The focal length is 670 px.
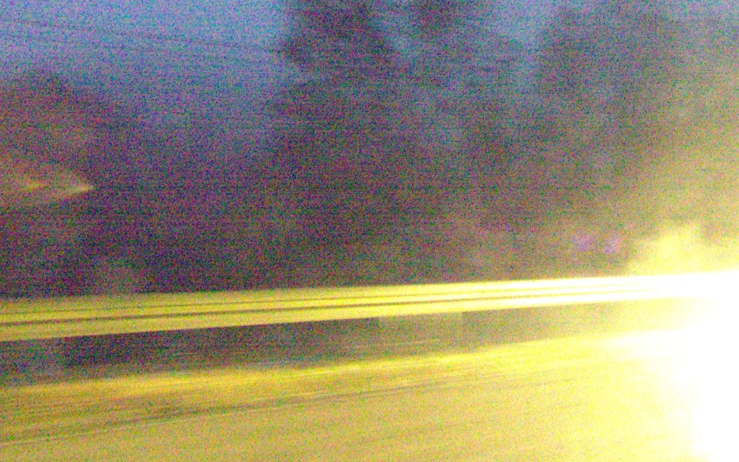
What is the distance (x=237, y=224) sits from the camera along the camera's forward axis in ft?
92.6

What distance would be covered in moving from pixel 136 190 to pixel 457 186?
1195 cm

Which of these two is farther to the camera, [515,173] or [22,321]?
[515,173]

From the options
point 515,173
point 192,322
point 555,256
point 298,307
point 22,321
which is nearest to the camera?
point 22,321

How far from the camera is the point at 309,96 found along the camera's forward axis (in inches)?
916

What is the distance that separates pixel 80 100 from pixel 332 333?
6049 cm

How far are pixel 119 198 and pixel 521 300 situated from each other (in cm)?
1628

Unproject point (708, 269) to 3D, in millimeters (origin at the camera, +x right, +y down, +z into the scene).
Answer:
(4776, 525, 9423)

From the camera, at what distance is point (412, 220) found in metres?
27.0

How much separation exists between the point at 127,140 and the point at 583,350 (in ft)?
243

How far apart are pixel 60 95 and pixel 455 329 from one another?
5943cm

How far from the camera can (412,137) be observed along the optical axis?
28813mm

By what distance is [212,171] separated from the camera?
78075 mm

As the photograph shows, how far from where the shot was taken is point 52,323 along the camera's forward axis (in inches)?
209

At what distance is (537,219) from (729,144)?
43.1ft

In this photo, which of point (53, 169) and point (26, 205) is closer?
point (53, 169)

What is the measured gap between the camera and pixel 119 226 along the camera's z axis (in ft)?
70.8

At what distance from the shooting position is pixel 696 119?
110 ft

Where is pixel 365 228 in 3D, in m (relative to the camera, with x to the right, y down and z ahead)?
(-0.16, -0.09, 28.59)

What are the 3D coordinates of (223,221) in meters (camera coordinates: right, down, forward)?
(-5.92, -0.37, 27.09)

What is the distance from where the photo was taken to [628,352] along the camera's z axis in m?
7.34

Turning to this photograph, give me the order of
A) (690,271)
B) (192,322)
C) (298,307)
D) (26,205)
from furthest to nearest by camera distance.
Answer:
(26,205) > (690,271) > (298,307) > (192,322)
